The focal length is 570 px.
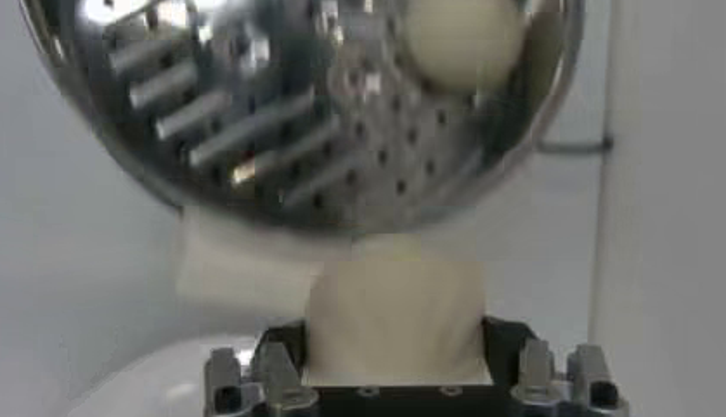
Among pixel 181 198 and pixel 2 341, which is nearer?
pixel 181 198

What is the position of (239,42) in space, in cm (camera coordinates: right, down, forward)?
(-7.1, -9.5, 32.7)

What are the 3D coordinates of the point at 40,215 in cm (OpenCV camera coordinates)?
(-24.4, 0.5, 43.3)

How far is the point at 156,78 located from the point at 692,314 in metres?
0.433

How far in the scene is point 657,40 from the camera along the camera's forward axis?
52.0cm

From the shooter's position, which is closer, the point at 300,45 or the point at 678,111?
the point at 300,45

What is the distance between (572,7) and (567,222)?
260mm

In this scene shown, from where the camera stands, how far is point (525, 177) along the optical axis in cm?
52.6

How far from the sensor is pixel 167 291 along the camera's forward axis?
447 millimetres

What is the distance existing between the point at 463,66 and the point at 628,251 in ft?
0.976

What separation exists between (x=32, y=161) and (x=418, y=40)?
1.010 ft

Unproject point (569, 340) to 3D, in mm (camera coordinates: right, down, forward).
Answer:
(189, 121, 522)

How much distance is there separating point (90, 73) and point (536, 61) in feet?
0.812

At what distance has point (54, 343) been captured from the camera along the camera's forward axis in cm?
42.7

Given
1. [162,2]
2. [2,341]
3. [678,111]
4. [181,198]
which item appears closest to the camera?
[181,198]

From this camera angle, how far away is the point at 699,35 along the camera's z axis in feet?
1.569

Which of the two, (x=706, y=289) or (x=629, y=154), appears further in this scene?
(x=629, y=154)

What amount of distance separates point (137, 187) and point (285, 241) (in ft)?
0.725

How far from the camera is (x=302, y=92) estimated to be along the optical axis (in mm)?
332

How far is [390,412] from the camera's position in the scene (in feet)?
0.502

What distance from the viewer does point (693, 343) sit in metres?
0.449

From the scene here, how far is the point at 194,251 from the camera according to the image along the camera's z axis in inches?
11.10

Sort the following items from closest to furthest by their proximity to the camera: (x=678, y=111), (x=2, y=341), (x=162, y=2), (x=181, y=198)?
(x=181, y=198), (x=162, y=2), (x=2, y=341), (x=678, y=111)
